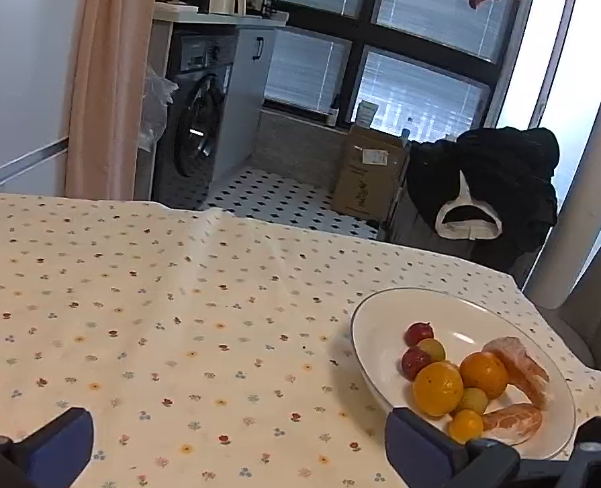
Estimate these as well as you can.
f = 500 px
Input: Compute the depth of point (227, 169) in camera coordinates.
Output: Depth: 2.61 m.
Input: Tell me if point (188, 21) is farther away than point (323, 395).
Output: Yes
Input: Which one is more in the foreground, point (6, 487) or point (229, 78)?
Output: That's point (6, 487).
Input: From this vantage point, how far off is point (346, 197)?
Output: Approximately 2.66 m.
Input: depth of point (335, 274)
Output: I'd estimate 0.53 m.
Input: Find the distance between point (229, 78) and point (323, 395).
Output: About 2.04 m apart.
